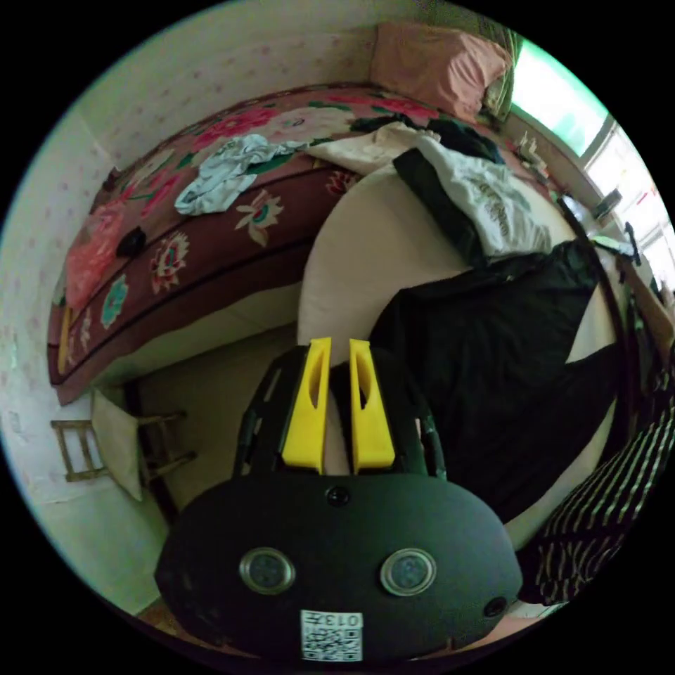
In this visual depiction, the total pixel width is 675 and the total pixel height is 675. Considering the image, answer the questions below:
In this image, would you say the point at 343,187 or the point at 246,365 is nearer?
the point at 343,187

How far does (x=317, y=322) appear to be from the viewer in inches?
12.07

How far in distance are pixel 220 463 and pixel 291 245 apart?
4.748 feet

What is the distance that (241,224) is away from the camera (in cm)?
43.1

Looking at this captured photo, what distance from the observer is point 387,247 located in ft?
1.096

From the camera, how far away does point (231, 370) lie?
1.183 meters

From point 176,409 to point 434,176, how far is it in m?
1.858

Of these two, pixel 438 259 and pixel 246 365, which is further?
pixel 246 365

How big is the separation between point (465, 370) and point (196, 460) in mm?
1711

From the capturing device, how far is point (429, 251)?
332 mm

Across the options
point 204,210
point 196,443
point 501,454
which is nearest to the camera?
point 501,454

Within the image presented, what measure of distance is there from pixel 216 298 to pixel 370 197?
50.2 cm

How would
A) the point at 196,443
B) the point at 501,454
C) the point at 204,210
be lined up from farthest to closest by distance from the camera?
the point at 196,443
the point at 204,210
the point at 501,454

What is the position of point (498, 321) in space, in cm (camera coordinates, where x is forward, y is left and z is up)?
(28.9, -28.5, 3.9)

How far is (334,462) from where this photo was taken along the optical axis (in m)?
0.265

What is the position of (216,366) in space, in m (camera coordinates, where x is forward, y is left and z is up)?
(1.183, 0.848, -0.161)

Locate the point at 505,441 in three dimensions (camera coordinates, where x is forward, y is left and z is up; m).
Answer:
(0.245, -0.287, -0.171)

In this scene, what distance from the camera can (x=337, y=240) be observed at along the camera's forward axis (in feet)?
1.108

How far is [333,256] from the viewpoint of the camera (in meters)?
0.331

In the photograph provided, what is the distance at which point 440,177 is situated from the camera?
10.84 inches

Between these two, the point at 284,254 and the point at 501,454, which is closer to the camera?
the point at 501,454

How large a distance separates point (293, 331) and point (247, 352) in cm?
34.3

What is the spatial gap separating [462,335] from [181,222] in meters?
0.837
